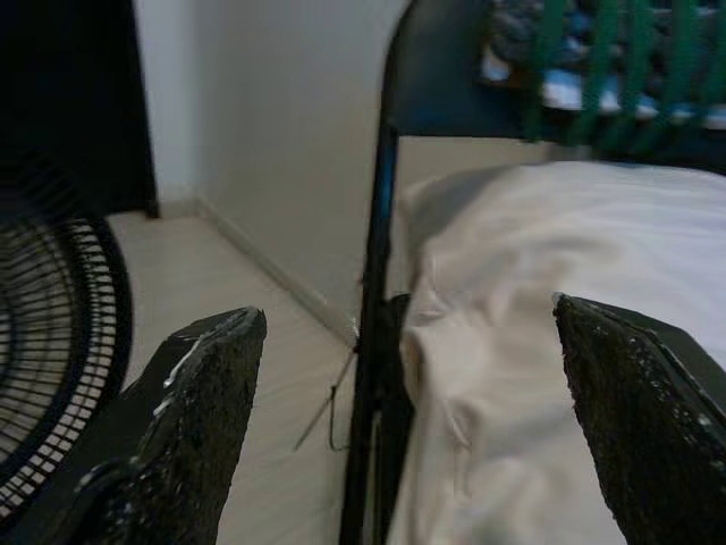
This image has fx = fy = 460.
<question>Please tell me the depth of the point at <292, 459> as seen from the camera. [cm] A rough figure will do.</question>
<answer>It's 83cm away.</answer>
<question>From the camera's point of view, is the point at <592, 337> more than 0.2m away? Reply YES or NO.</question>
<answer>NO</answer>
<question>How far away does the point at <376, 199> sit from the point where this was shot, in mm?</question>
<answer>Roughly 421mm.</answer>
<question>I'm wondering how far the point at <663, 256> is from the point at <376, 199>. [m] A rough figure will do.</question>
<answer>roughly 0.24m</answer>
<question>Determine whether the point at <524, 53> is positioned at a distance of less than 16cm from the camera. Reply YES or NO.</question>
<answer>NO</answer>
